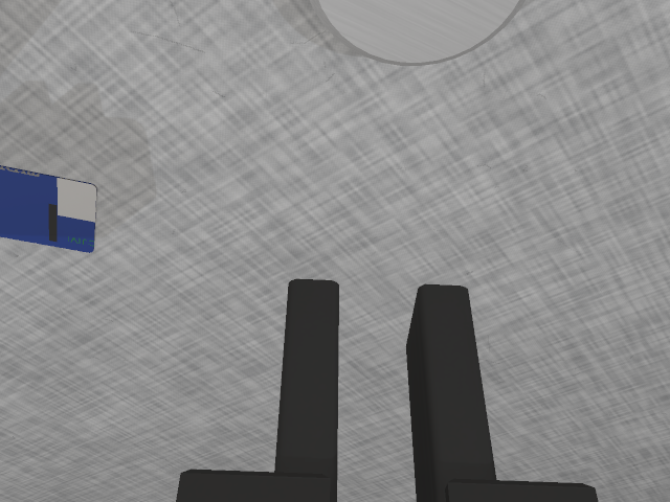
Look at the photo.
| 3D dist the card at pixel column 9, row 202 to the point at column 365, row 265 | 0.197 metres |
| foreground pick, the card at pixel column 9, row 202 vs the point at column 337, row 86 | the point at column 337, row 86 |
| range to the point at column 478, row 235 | 0.400 metres |
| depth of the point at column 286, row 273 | 0.423 metres |
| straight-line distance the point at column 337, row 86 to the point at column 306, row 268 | 0.126 metres |
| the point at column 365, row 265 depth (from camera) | 0.418 metres |
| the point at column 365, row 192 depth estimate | 0.377 metres |
